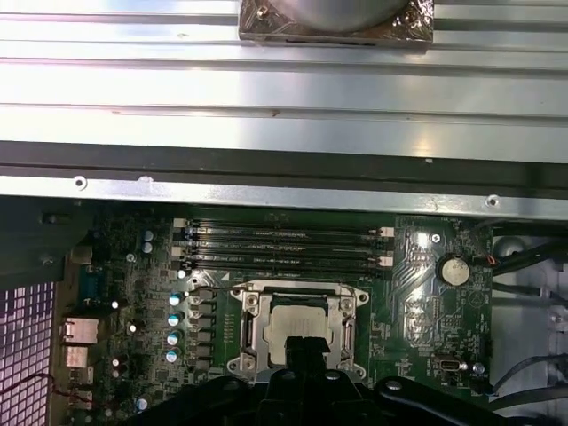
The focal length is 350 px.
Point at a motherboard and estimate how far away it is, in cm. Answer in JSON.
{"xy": [196, 293], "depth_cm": 26.8}
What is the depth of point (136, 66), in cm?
30.0
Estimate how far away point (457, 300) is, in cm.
26.3
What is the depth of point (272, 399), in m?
0.10
